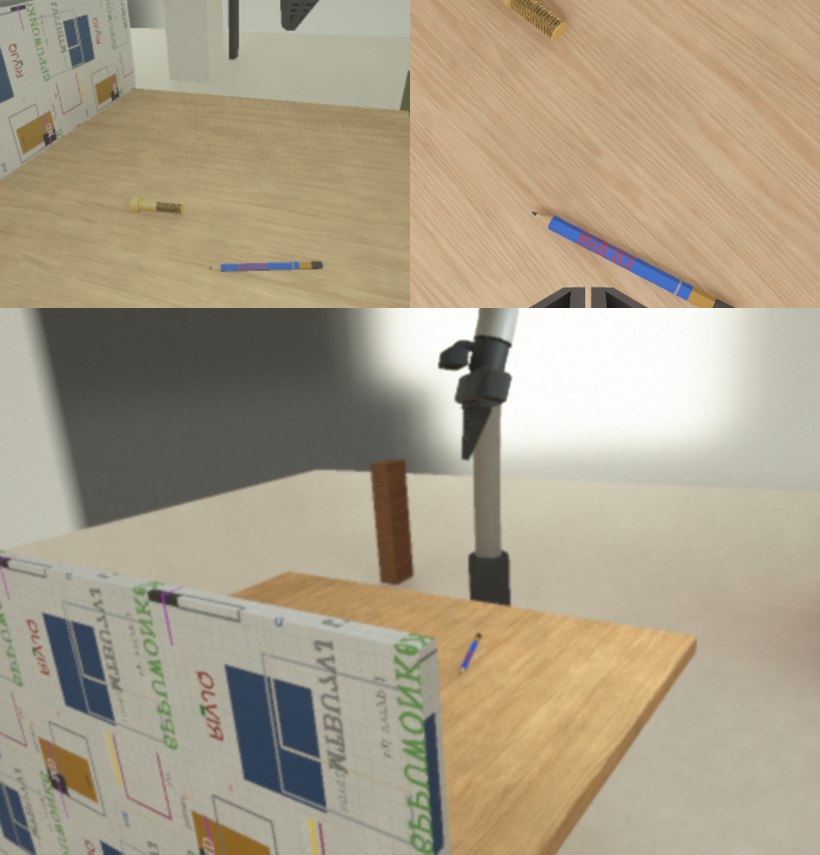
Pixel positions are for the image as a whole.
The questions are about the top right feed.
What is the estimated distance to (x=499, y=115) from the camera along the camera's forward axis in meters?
0.441

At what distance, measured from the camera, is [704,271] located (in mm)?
415

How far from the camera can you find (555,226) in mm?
417

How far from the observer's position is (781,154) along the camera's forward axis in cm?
42.4

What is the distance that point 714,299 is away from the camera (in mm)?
406
